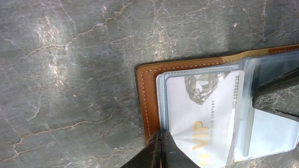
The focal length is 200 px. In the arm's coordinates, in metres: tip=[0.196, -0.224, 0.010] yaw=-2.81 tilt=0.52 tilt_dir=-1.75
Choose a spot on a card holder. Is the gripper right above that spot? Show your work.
Card holder: pixel (148, 90)
Spot straight below the gripper: (159, 133)
Gap right in the picture ~ -0.008 m
Gap up in the picture ~ 0.037 m
Picture right, in the arm's axes = (cos(yaw), sin(yaw)) = (cos(-2.81), sin(-2.81)) = (-0.946, -0.326)
Picture up, in the arm's axes = (-sin(yaw), cos(yaw)) = (0.326, -0.946)
Move = gap right * picture right + gap up * picture up = -0.008 * (-0.946, -0.326) + 0.037 * (0.326, -0.946) = (0.020, -0.032) m
Goal = tip + move = (0.196, -0.224) + (0.020, -0.032) = (0.216, -0.256) m
Length of the move = sqrt(0.020**2 + (-0.032)**2) = 0.038 m
Lined up (within 0.02 m)? 0.038 >= 0.02, so no
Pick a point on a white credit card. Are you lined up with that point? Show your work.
White credit card: pixel (201, 116)
Spot straight below the gripper: (159, 133)
Gap right in the picture ~ 0.030 m
Gap up in the picture ~ 0.015 m
Picture right, in the arm's axes = (cos(yaw), sin(yaw)) = (cos(-2.81), sin(-2.81)) = (-0.946, -0.326)
Picture up, in the arm's axes = (-sin(yaw), cos(yaw)) = (0.326, -0.946)
Move = gap right * picture right + gap up * picture up = 0.030 * (-0.946, -0.326) + 0.015 * (0.326, -0.946) = (-0.023, -0.024) m
Goal = tip + move = (0.196, -0.224) + (-0.023, -0.024) = (0.173, -0.248) m
Length of the move = sqrt((-0.023)**2 + (-0.024)**2) = 0.033 m
Lined up (within 0.02 m)? 0.033 >= 0.02, so no
